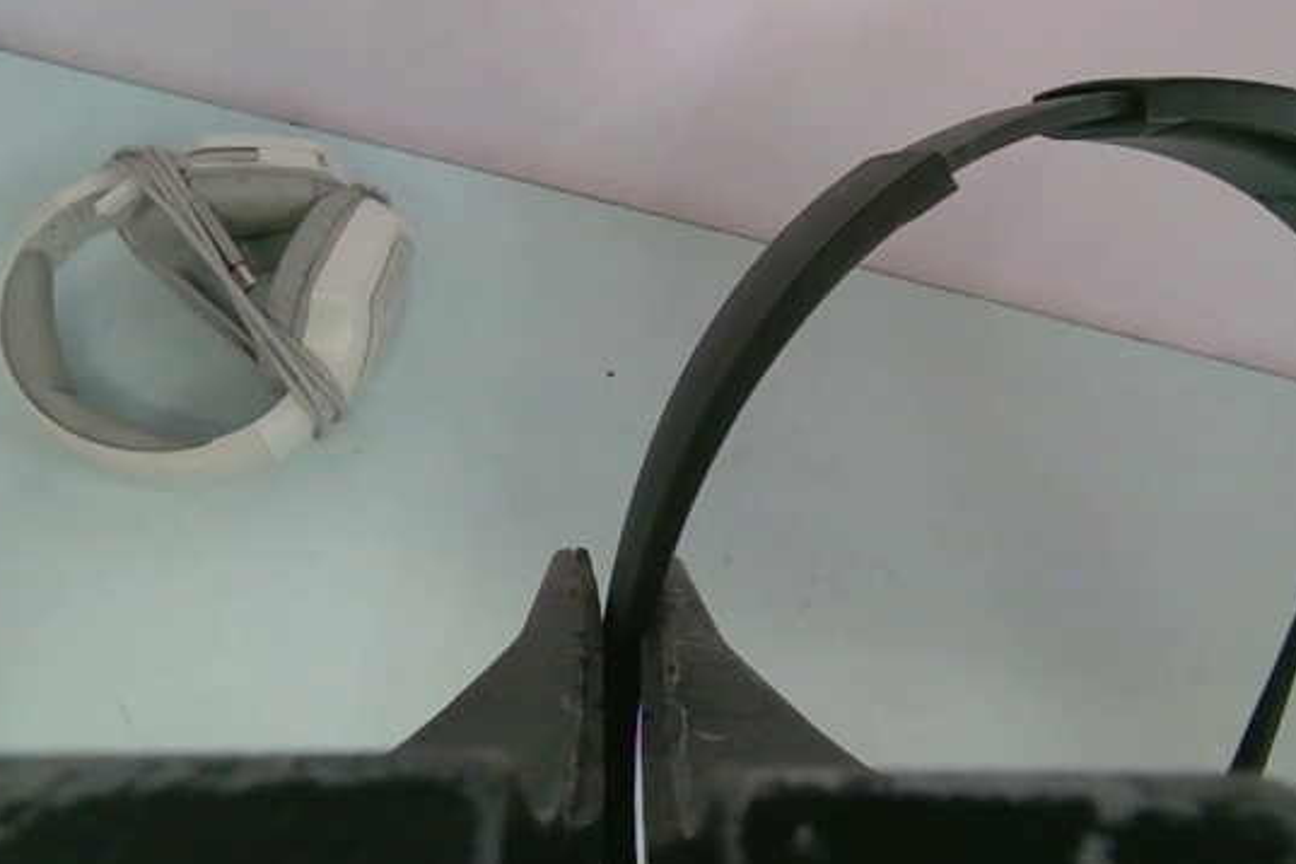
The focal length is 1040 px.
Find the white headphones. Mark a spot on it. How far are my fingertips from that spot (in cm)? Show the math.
Where the fingertips would meet: at (627, 579), depth ≈ 14.9 cm
White headphones: at (271, 237), depth ≈ 52.5 cm
Forward = object depth - fingertip depth = 52.5 - 14.9 = 37.6 cm
Right of the fingertips ≈ -18.7 cm
Down from the fingertips ≈ -12.8 cm
Total distance = √(forward² + right² + down²) = √(37.6² + (-18.7)² + (-12.8)²) = 43.9 cm
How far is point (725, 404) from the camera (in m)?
0.111
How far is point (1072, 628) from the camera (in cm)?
65.2
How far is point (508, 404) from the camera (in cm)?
60.7
